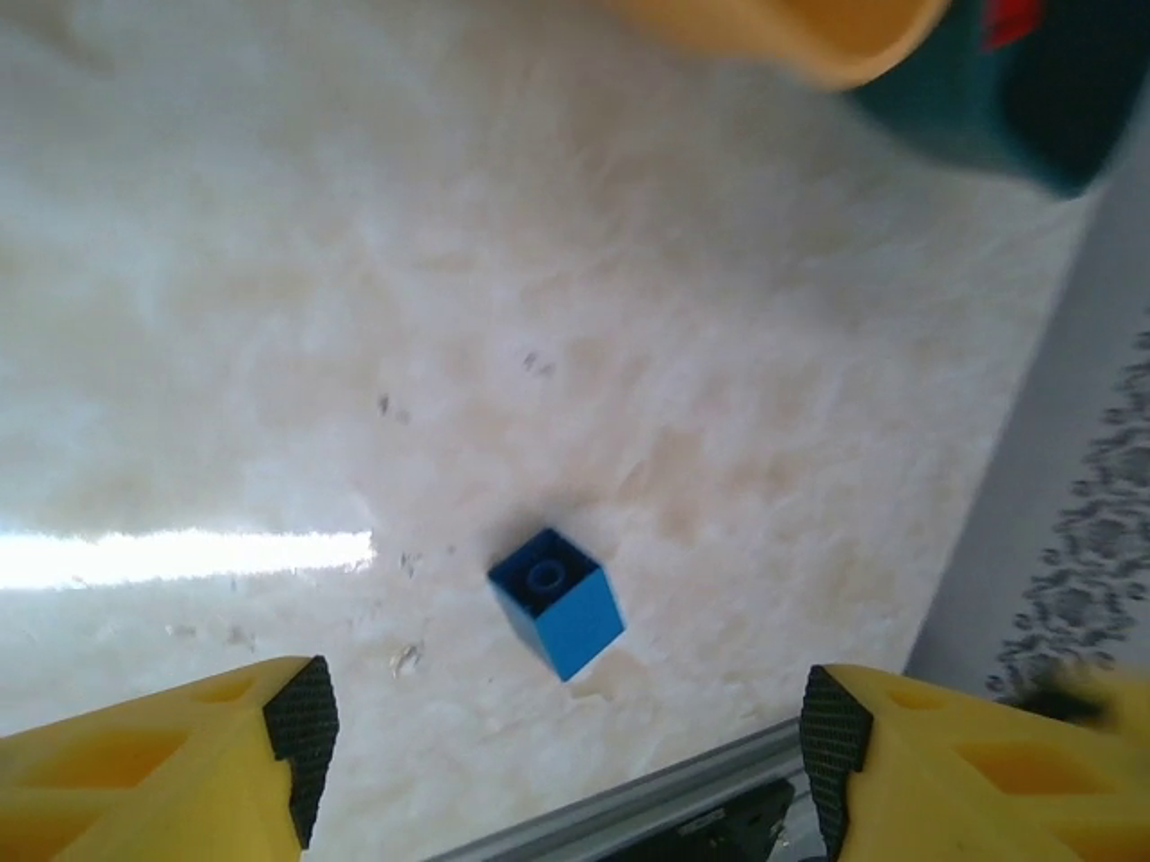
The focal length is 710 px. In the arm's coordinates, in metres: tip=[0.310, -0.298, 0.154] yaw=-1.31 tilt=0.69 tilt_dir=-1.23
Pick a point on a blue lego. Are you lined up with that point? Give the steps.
Blue lego: pixel (552, 591)
Going straight down, the gripper lands at: (251, 413)
Offset right in the image ≈ 0.081 m
Offset up in the image ≈ -0.080 m
Image right, in the arm's axes = (cos(yaw), sin(yaw)) = (cos(-1.31), sin(-1.31)) = (0.258, -0.966)
Image up, in the arm's axes = (-sin(yaw), cos(yaw)) = (0.966, 0.258)
Move = offset right × image right + offset up × image up = 0.081 × (0.258, -0.966) + (-0.080) × (0.966, 0.258) = (-0.056, -0.099) m
Goal = tip + move = (0.310, -0.298) + (-0.056, -0.099) = (0.254, -0.397) m
Distance to move = √((-0.056)² + (-0.099)²) = 0.114 m
Lined up (within 0.02 m)? 0.114 ≥ 0.02, so no
